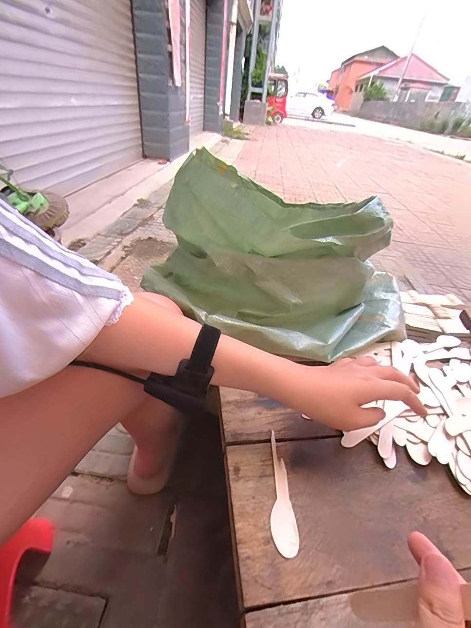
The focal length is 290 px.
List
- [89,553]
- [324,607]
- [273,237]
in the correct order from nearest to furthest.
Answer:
[324,607] → [273,237] → [89,553]

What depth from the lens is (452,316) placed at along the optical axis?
1074 millimetres

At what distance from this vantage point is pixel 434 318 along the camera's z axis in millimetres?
1083

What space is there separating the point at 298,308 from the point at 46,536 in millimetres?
629

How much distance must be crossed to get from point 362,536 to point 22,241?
384 millimetres

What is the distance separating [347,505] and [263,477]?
8.9 centimetres

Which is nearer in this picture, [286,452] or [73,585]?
[286,452]

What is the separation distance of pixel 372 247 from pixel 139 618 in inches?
29.13

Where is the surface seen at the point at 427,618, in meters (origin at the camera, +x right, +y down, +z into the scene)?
(0.096, 0.153, 0.147)

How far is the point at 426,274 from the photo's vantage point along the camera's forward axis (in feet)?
5.961

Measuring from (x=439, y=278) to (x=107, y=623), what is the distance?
2.075 m

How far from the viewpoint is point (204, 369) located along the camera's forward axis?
0.292 meters

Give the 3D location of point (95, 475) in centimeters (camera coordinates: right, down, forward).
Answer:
(-31.8, 36.7, 66.8)

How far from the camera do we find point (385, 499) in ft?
1.018

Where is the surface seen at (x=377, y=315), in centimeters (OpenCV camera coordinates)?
(25.4, 0.3, 52.4)

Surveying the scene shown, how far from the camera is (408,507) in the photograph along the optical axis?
30.5 cm

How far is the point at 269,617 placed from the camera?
0.740 ft

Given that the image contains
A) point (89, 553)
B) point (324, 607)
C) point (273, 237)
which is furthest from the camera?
point (89, 553)

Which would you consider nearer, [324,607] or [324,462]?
[324,607]

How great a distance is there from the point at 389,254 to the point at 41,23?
249.6 centimetres

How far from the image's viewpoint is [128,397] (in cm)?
34.9

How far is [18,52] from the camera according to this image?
1.595 metres

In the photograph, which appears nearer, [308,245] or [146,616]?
[308,245]
